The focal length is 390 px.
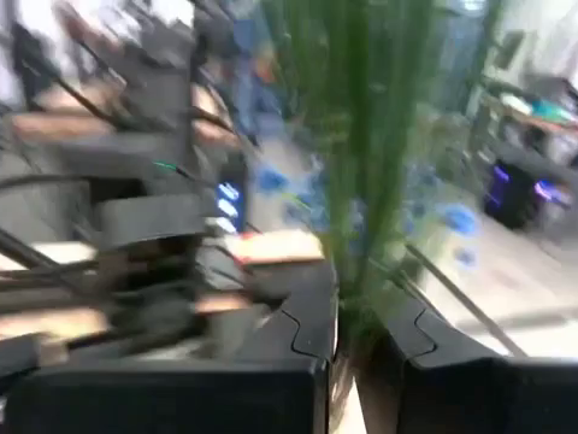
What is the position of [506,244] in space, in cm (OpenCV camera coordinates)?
(162.4, 20.2, 283.2)

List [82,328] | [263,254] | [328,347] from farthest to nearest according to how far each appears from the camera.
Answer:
[263,254]
[82,328]
[328,347]

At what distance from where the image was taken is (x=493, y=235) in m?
2.936

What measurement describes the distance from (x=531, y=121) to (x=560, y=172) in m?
0.488

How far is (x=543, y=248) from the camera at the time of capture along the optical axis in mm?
2812

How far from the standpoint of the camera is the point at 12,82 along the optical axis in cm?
189.4

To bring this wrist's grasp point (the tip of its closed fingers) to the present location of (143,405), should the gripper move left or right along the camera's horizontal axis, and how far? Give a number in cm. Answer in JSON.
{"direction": "left", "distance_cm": 2.9}

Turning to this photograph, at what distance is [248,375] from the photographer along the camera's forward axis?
0.035m

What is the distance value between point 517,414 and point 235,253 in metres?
0.703

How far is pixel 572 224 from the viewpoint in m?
3.128

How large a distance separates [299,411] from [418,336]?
0.035m

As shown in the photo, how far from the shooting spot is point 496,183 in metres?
3.215

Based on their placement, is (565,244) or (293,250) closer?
(293,250)

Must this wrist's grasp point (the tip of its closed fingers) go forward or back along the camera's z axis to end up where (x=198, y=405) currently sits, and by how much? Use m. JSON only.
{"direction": "back", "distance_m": 0.074}

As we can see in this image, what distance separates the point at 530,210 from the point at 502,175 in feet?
1.177

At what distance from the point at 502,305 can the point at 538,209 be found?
1304mm

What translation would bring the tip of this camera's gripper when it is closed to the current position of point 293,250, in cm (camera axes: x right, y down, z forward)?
(-0.7, 4.6, 65.2)

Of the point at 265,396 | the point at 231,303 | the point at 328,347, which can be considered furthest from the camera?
the point at 231,303

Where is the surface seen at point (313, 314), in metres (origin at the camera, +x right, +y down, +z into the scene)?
(0.005, 0.018, 0.073)

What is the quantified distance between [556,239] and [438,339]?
141.93 inches

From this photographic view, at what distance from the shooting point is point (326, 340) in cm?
6.5

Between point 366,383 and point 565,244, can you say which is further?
point 565,244

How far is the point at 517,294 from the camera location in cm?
223.8

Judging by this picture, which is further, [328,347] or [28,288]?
[28,288]

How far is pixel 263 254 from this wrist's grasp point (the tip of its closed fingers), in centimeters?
62.7

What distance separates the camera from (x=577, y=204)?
2898mm

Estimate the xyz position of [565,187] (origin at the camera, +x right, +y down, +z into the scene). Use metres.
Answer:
(2.164, -0.231, 2.930)
